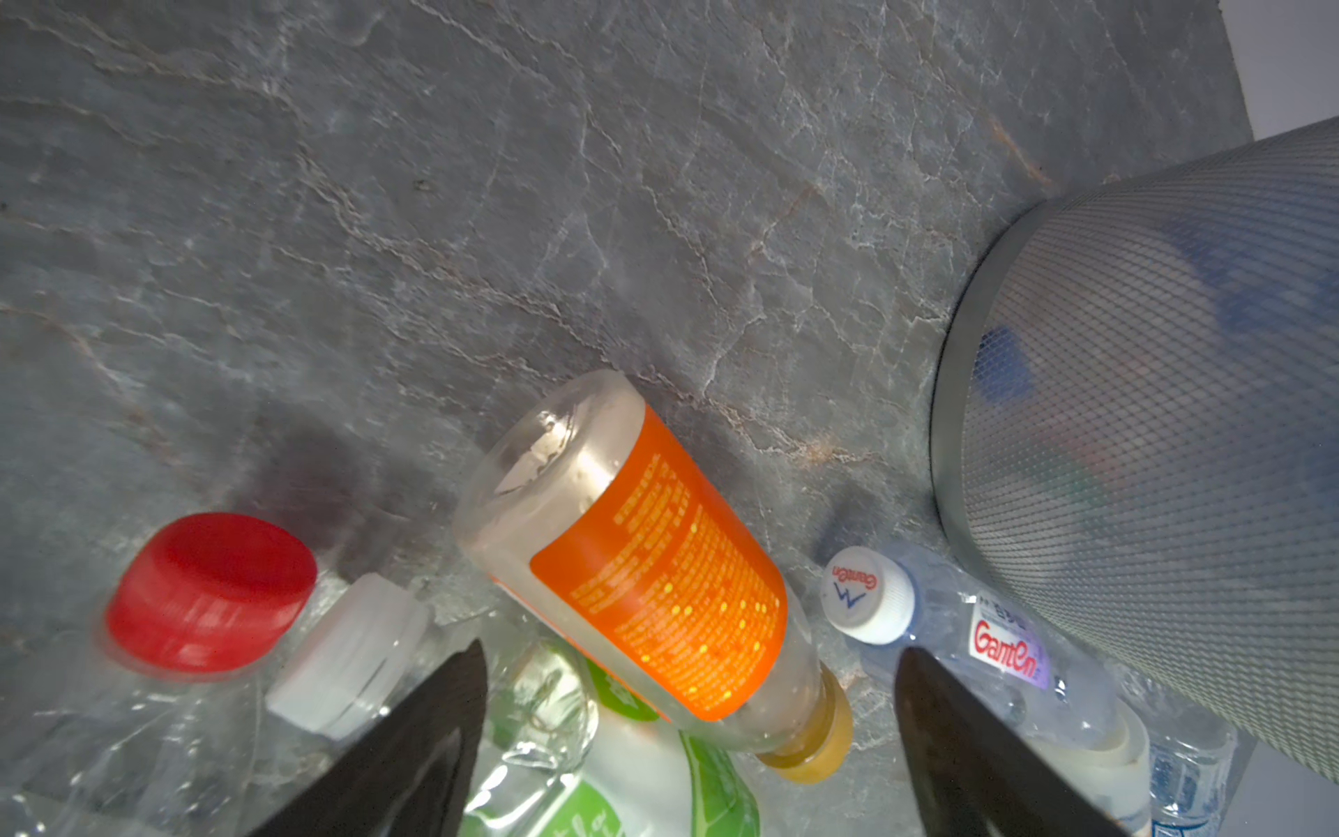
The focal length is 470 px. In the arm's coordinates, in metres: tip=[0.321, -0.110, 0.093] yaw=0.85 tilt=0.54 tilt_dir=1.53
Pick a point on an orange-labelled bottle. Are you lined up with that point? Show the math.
Orange-labelled bottle: at (597, 524)
Going straight down, the gripper lands at: (635, 626)
Error right in the image ≈ -0.010 m
Error up in the image ≈ 0.026 m
Image right, in the arm's axes = (cos(yaw), sin(yaw)) = (cos(0.85), sin(0.85)) = (0.660, 0.751)
Image up, in the arm's axes = (-sin(yaw), cos(yaw)) = (-0.751, 0.660)
Move = error right × image right + error up × image up = -0.010 × (0.660, 0.751) + 0.026 × (-0.751, 0.660) = (-0.026, 0.010) m
Target = tip + move = (0.321, -0.110) + (-0.026, 0.010) = (0.295, -0.100) m
Length of the move = √((-0.026)² + 0.010²) = 0.028 m
Lined up (within 0.02 m)? 0.028 ≥ 0.02, so no
